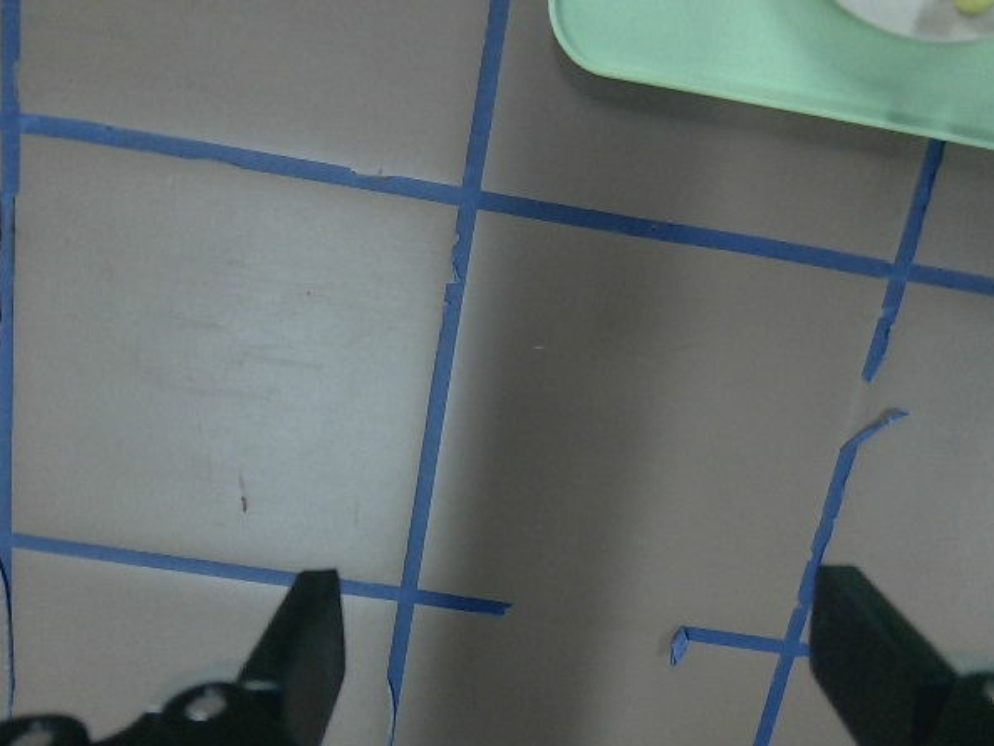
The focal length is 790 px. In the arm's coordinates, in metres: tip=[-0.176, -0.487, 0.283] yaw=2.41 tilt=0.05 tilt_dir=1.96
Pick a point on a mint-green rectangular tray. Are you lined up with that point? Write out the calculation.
Mint-green rectangular tray: pixel (785, 54)
Where the gripper would land: (528, 355)
Offset right in the picture ≈ 0.131 m
Offset up in the picture ≈ 0.152 m
Picture right, in the arm's axes = (cos(yaw), sin(yaw)) = (cos(2.41), sin(2.41)) = (-0.744, 0.668)
Picture up, in the arm's axes = (-sin(yaw), cos(yaw)) = (-0.668, -0.744)
Move = offset right · picture right + offset up · picture up = 0.131 · (-0.744, 0.668) + 0.152 · (-0.668, -0.744) = (-0.199, -0.026) m
Goal = tip + move = (-0.176, -0.487) + (-0.199, -0.026) = (-0.375, -0.513) m
Distance to move = √((-0.199)² + (-0.026)²) = 0.201 m
Lined up (within 0.02 m)? 0.201 ≥ 0.02, so no
